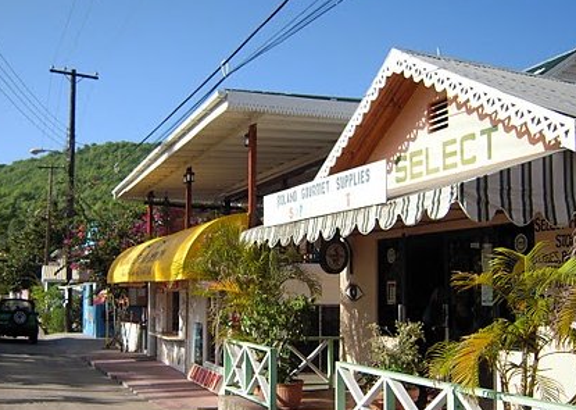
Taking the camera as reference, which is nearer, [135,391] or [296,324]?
[296,324]

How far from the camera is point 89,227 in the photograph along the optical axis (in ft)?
97.1

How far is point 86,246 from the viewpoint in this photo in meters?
28.3

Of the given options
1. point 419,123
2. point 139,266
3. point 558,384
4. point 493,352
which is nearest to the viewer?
point 493,352

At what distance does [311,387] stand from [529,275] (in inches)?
283

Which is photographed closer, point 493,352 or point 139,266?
point 493,352

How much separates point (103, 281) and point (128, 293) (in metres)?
1.81

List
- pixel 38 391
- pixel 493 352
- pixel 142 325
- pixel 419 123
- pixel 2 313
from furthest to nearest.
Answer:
1. pixel 2 313
2. pixel 142 325
3. pixel 38 391
4. pixel 419 123
5. pixel 493 352

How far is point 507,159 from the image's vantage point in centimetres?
820

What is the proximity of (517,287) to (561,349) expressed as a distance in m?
2.27

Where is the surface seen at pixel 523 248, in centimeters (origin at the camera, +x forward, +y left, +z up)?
(862, -262, -48)

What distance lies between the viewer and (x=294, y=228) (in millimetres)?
9898

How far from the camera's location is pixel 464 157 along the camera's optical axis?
8.97m

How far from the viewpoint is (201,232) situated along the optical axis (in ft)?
44.6

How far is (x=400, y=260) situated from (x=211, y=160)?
689 cm

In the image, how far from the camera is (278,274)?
11.1m

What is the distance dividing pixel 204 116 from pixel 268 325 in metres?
4.53

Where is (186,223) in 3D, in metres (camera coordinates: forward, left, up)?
(17.63, 2.36, -0.42)

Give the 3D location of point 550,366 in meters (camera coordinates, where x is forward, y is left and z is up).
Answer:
(7.72, -2.61, -1.61)

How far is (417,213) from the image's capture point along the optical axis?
713 cm

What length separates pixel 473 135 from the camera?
883 cm

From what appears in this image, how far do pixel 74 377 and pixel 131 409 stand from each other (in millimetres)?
5497

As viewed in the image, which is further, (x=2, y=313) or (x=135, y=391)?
(x=2, y=313)
